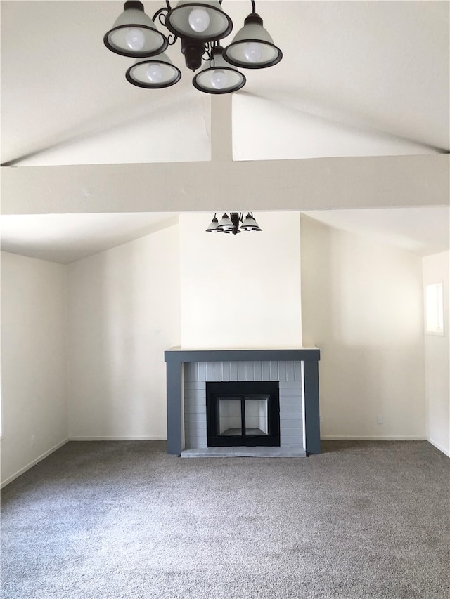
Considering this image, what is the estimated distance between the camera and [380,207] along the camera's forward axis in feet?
9.55

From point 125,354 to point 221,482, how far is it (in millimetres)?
2347

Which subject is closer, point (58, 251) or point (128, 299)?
point (58, 251)

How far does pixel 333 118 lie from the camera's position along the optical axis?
3.02 meters

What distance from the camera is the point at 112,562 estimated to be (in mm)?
3074

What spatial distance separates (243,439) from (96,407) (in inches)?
81.7

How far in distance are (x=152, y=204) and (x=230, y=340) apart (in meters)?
2.94

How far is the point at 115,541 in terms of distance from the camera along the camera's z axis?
3.36 metres

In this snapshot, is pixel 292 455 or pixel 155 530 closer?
pixel 155 530

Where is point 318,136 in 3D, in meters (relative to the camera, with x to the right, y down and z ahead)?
(0.70, -1.22, 3.36)

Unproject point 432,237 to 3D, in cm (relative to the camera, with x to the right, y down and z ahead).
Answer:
(217, -65, 470)

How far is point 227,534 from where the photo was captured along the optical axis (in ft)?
11.2

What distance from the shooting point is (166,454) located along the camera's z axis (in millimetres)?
5367

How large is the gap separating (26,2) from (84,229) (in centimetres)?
267

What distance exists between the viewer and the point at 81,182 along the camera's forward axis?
9.62 ft

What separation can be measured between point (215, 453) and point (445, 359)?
291 cm

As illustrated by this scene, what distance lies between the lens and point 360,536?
337 cm

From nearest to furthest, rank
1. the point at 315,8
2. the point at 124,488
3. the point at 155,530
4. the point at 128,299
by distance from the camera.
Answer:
1. the point at 315,8
2. the point at 155,530
3. the point at 124,488
4. the point at 128,299

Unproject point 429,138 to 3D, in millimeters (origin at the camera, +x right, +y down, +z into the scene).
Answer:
(1327, -1046, 2924)

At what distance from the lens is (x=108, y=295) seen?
20.0 feet

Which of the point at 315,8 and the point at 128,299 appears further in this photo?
the point at 128,299

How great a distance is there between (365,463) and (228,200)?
3557 millimetres

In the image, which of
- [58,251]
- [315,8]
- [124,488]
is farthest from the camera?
[58,251]
